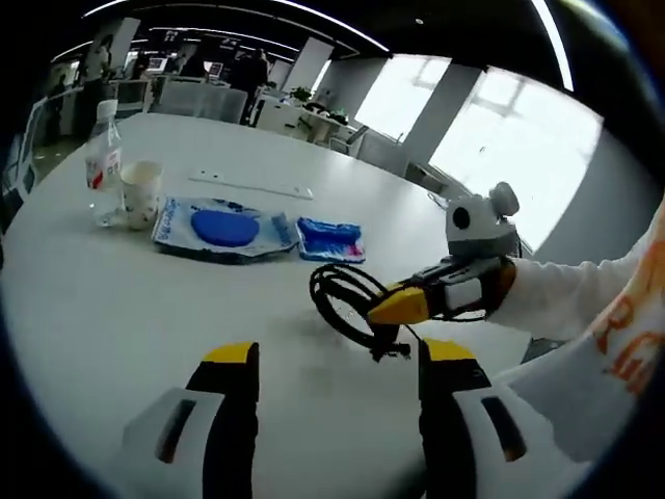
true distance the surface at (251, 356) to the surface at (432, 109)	3.363 m.
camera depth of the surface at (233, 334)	0.194 m.
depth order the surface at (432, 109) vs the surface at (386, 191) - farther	The surface at (432, 109).
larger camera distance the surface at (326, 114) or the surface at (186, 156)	The surface at (326, 114).
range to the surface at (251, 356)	0.089 m.
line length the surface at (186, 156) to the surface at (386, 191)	0.722 m.
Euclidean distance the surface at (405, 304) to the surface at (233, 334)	0.169 m.
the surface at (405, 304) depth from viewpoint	0.159 m.
